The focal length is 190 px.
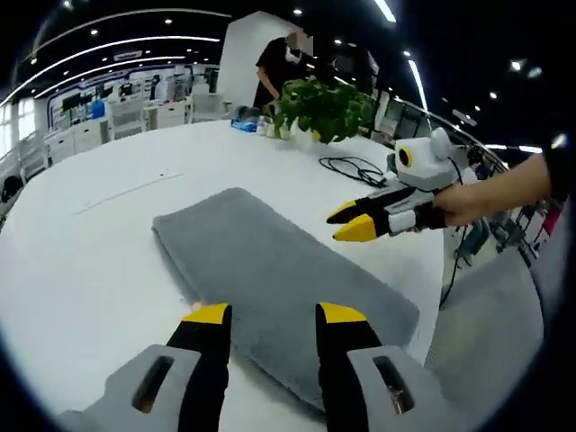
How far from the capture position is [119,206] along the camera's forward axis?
0.267 m

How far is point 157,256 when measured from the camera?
212 mm

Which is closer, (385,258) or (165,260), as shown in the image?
(165,260)

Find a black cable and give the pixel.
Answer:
[356, 168]

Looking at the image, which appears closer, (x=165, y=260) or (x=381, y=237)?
(x=165, y=260)

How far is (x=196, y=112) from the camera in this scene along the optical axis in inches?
85.92

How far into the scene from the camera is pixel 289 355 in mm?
153

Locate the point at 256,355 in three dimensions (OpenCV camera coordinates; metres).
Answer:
(-0.025, 0.129, 0.147)

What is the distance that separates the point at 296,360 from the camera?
14.8cm

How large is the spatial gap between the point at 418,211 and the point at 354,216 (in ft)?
0.305

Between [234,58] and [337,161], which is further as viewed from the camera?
[234,58]

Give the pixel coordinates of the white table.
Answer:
(80, 243)

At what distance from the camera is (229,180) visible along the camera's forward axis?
0.402 meters

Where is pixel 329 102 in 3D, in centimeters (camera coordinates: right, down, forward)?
(15.7, -38.7, 53.2)

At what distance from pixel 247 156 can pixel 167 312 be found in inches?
18.87

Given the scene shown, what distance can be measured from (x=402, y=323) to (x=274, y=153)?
57.5cm

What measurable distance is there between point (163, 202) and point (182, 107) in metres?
2.530

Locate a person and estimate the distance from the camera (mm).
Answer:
(280,68), 1200 mm

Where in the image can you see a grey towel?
(269,269)

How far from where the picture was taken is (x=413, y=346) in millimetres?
160

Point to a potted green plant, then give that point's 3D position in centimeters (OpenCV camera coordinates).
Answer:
[325,108], at (14.3, -36.9, 54.9)

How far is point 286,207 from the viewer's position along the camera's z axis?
0.356 m
